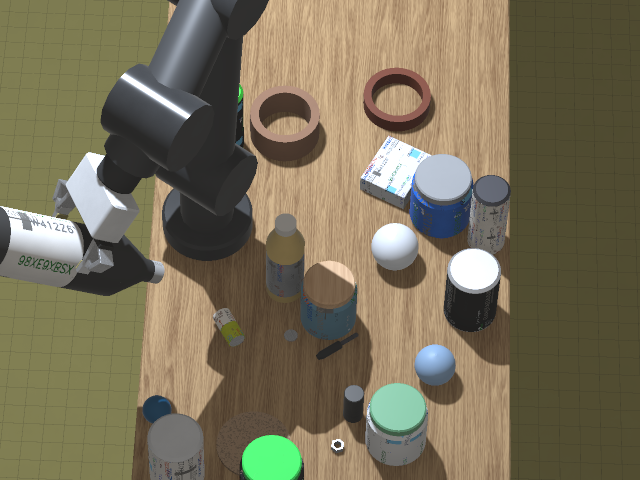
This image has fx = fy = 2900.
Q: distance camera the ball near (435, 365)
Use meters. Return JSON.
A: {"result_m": 3.97}
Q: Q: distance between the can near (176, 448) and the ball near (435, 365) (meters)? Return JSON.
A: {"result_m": 0.39}
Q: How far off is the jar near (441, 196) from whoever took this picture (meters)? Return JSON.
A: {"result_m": 4.07}
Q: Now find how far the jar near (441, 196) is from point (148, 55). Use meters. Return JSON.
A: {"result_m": 1.34}
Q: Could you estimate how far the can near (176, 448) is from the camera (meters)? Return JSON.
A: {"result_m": 3.82}
